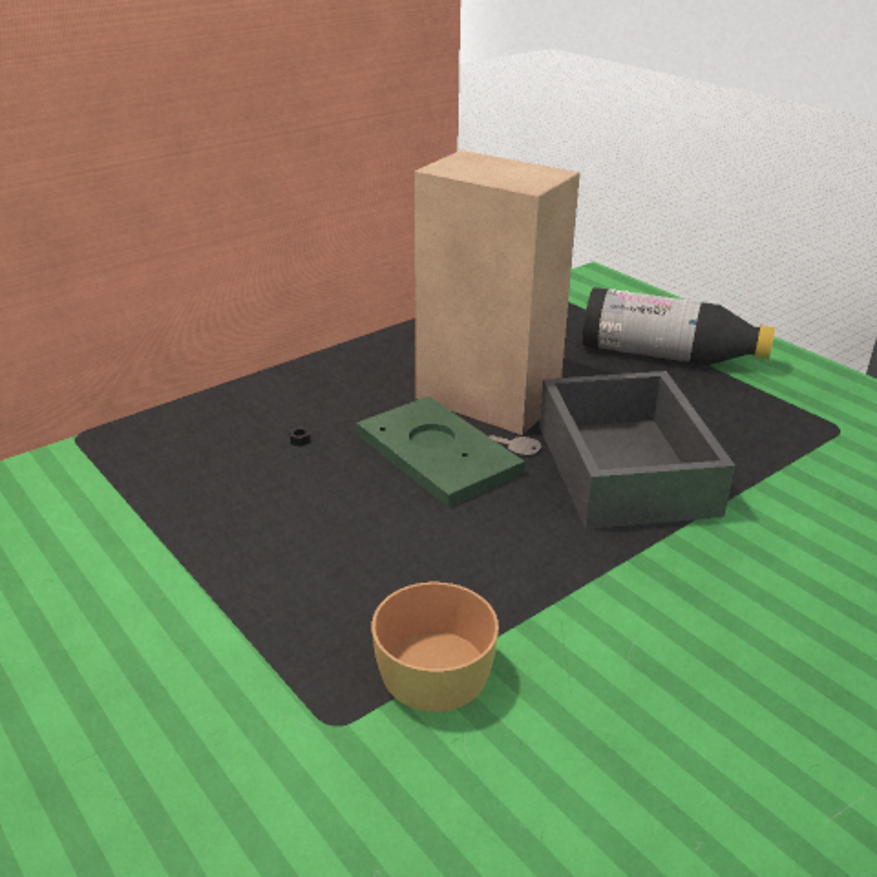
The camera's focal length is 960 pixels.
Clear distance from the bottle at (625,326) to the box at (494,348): 9 cm
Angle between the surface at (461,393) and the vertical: 0°
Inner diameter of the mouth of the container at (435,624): 7 cm
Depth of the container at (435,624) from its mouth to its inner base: 4 cm
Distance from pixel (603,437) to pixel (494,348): 12 cm
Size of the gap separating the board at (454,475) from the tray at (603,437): 3 cm
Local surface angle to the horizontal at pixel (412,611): 83°
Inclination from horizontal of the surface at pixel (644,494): 90°
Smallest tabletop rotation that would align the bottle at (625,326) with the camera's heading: 71°
